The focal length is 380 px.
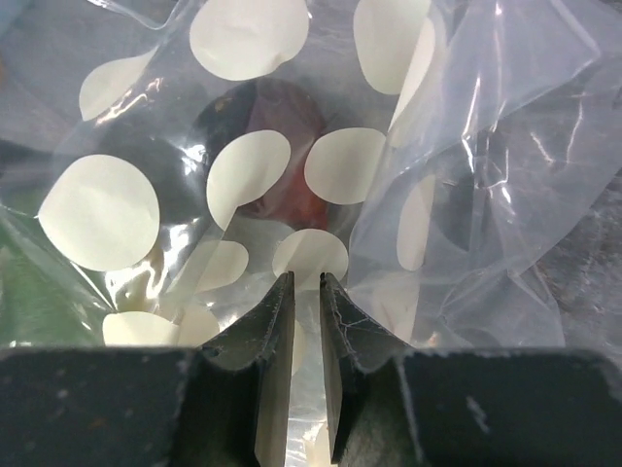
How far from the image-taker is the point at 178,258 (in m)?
0.154

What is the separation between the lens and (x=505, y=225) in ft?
0.446

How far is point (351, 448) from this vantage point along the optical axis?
6.6cm

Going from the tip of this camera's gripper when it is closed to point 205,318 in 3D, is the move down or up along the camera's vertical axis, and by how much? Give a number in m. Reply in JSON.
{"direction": "down", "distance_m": 0.019}

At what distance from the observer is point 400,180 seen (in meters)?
0.144

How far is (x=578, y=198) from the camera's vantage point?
124 millimetres

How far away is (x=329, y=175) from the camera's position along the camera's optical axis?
0.147 m

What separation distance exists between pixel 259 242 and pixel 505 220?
0.093m

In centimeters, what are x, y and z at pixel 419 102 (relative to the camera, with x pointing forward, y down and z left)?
(14.2, -4.9, -4.1)

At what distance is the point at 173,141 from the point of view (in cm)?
14.7

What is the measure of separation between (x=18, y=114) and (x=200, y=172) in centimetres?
15.4

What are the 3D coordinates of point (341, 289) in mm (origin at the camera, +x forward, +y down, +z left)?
(126, 18, -10)

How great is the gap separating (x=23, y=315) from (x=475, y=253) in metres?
0.196

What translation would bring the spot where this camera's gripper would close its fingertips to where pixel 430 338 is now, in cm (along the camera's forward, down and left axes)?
(0.1, 2.4, -4.9)

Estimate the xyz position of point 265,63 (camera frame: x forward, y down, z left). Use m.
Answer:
(0.143, -0.065, 0.017)

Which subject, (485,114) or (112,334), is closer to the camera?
(485,114)

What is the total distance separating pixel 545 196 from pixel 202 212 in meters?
0.125

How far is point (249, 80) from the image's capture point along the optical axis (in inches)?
5.64

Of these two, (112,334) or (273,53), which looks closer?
(273,53)

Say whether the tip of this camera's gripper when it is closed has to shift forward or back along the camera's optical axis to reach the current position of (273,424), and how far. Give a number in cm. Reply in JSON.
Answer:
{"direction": "back", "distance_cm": 7.4}

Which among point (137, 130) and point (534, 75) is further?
point (137, 130)

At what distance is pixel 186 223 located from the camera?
0.152 meters

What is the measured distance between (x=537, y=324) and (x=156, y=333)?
5.86 inches

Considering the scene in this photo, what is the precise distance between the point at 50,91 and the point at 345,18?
173 millimetres

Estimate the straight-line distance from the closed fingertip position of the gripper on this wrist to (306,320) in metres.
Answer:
0.025
